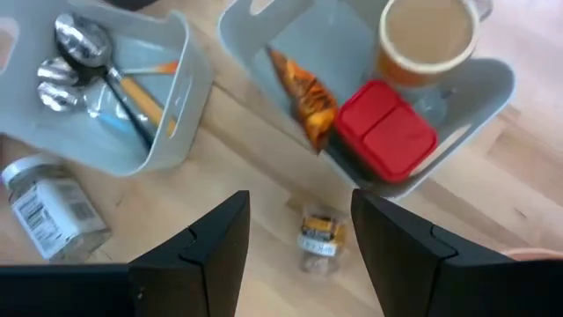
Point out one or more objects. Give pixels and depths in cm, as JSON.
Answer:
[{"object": "small jar", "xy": [318, 237], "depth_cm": 23.8}]

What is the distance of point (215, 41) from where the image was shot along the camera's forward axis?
306mm

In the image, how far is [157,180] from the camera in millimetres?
299

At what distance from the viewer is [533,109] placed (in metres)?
0.264

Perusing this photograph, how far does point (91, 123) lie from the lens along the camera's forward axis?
308 millimetres

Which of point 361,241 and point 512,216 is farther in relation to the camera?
point 512,216

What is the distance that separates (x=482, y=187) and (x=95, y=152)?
0.362 metres

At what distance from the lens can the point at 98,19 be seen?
296mm

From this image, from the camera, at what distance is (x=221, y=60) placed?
304mm

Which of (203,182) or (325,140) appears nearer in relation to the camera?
(325,140)

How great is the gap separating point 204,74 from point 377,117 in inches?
6.59

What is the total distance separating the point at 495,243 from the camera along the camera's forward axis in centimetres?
25.7

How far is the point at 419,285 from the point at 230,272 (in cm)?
4.7

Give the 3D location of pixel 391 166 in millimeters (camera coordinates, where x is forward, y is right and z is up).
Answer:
(191, 75, -7)

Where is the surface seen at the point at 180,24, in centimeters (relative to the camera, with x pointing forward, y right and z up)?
(23.5, -8.2, 10.9)

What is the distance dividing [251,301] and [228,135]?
166 mm

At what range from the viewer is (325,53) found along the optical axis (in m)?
0.290
